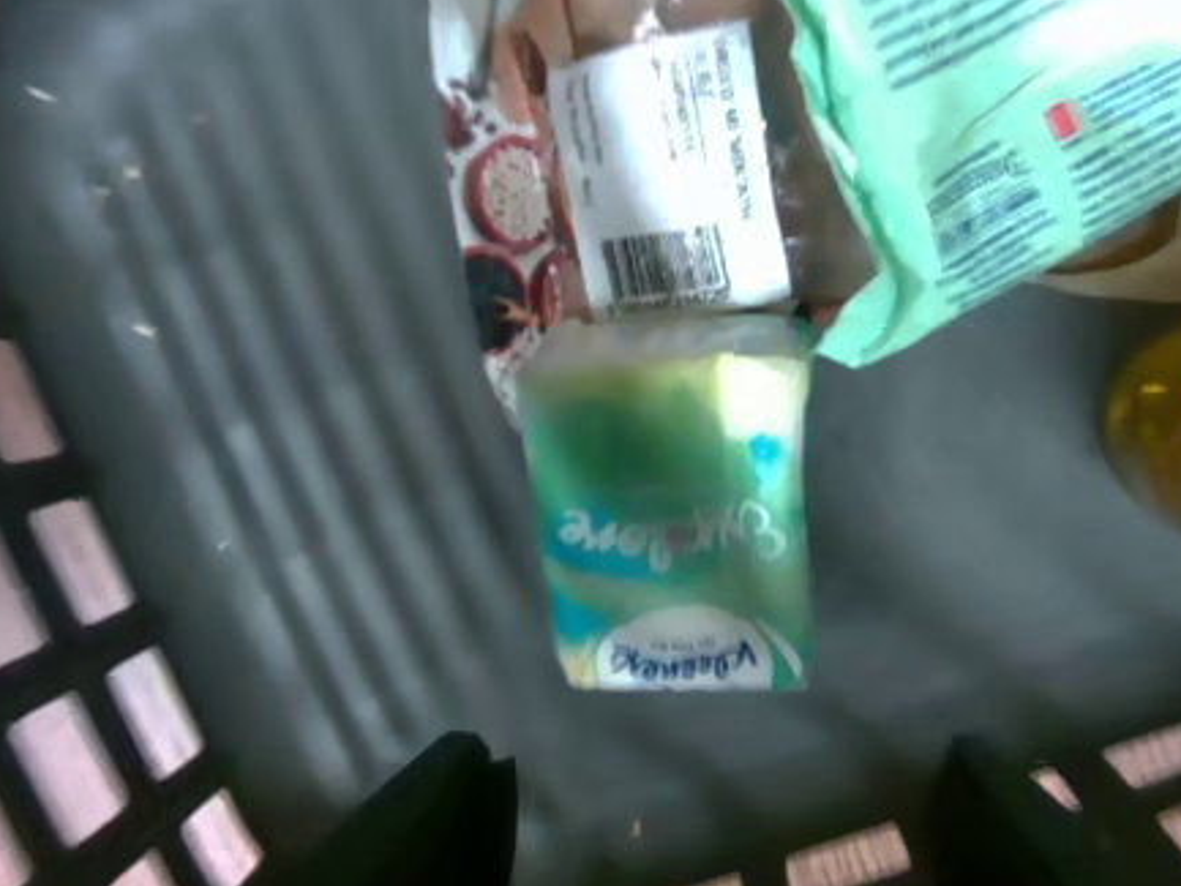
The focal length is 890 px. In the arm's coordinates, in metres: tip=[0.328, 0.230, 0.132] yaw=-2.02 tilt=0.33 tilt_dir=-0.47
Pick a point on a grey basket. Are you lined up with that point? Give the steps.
Grey basket: pixel (143, 388)
Spot straight below the gripper: (685, 603)
Error right in the picture ≈ -0.122 m
Error up in the picture ≈ 0.038 m
Picture right, in the arm's axes = (cos(yaw), sin(yaw)) = (cos(-2.02), sin(-2.02)) = (-0.434, -0.901)
Picture up, in the arm's axes = (-sin(yaw), cos(yaw)) = (0.901, -0.434)
Move = error right · picture right + error up · picture up = -0.122 · (-0.434, -0.901) + 0.038 · (0.901, -0.434) = (0.087, 0.093) m
Target = tip + move = (0.328, 0.230) + (0.087, 0.093) = (0.415, 0.323) m
Distance to move = √(0.087² + 0.093²) = 0.127 m
Lined up (within 0.02 m)? 0.127 ≥ 0.02, so no
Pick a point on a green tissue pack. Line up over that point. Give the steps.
Green tissue pack: pixel (669, 511)
Spot straight below the gripper: (685, 603)
Error right in the picture ≈ -0.003 m
Error up in the picture ≈ 0.018 m
Picture right, in the arm's axes = (cos(yaw), sin(yaw)) = (cos(-2.02), sin(-2.02)) = (-0.434, -0.901)
Picture up, in the arm's axes = (-sin(yaw), cos(yaw)) = (0.901, -0.434)
Move = error right · picture right + error up · picture up = -0.003 · (-0.434, -0.901) + 0.018 · (0.901, -0.434) = (0.018, -0.005) m
Target = tip + move = (0.328, 0.230) + (0.018, -0.005) = (0.346, 0.225) m
Distance to move = √(0.018² + (-0.005)²) = 0.019 m
Lined up already (within 0.02 m)? 0.019 < 0.02, so yes
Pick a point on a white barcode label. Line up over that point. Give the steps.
White barcode label: pixel (669, 181)
Spot straight below the gripper: (685, 603)
Error right in the picture ≈ -0.003 m
Error up in the picture ≈ 0.076 m
Picture right, in the arm's axes = (cos(yaw), sin(yaw)) = (cos(-2.02), sin(-2.02)) = (-0.434, -0.901)
Picture up, in the arm's axes = (-sin(yaw), cos(yaw)) = (0.901, -0.434)
Move = error right · picture right + error up · picture up = -0.003 · (-0.434, -0.901) + 0.076 · (0.901, -0.434) = (0.070, -0.030) m
Target = tip + move = (0.328, 0.230) + (0.070, -0.030) = (0.398, 0.200) m
Distance to move = √(0.070² + (-0.030)²) = 0.076 m
Lined up already (within 0.02 m)? 0.076 ≥ 0.02, so no
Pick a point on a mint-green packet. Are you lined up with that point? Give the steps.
Mint-green packet: pixel (1048, 129)
Spot straight below the gripper: (685, 603)
Error right in the picture ≈ 0.055 m
Error up in the picture ≈ 0.081 m
Picture right, in the arm's axes = (cos(yaw), sin(yaw)) = (cos(-2.02), sin(-2.02)) = (-0.434, -0.901)
Picture up, in the arm's axes = (-sin(yaw), cos(yaw)) = (0.901, -0.434)
Move = error right · picture right + error up · picture up = 0.055 · (-0.434, -0.901) + 0.081 · (0.901, -0.434) = (0.049, -0.085) m
Target = tip + move = (0.328, 0.230) + (0.049, -0.085) = (0.377, 0.145) m
Distance to move = √(0.049² + (-0.085)²) = 0.098 m
Lined up (within 0.02 m)? 0.098 ≥ 0.02, so no
